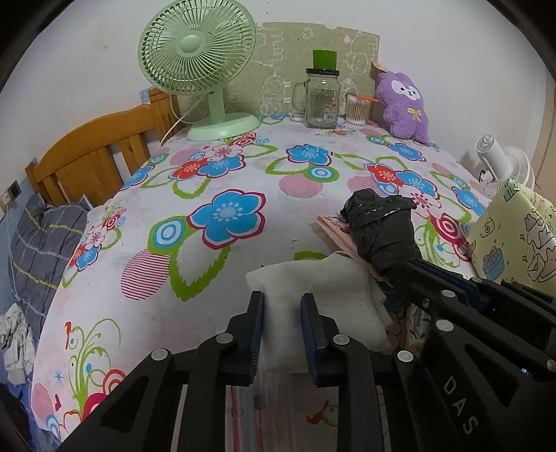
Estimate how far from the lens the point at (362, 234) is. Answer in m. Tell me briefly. Relative to the camera, the point at (362, 234) sits at a depth of 0.146 m.
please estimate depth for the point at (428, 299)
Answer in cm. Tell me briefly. The point at (428, 299) has a depth from the camera of 8.3 cm.
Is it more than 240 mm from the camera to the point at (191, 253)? No
